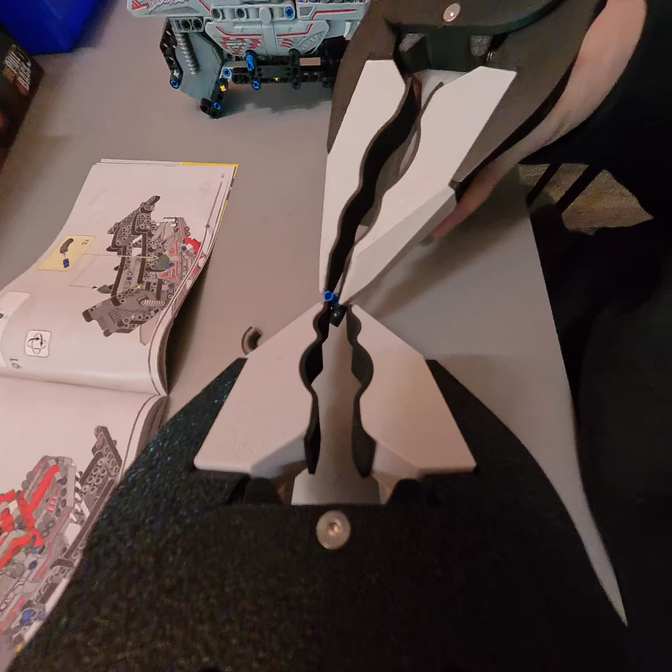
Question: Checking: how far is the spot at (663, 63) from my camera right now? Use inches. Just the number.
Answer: 5.2

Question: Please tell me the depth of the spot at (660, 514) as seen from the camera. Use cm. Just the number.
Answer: 11.4

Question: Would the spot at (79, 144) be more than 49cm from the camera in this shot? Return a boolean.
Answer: false

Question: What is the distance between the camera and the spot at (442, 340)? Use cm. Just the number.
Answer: 17.5

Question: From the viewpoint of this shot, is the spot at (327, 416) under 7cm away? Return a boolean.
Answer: false

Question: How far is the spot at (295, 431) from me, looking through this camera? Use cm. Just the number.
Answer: 7.2

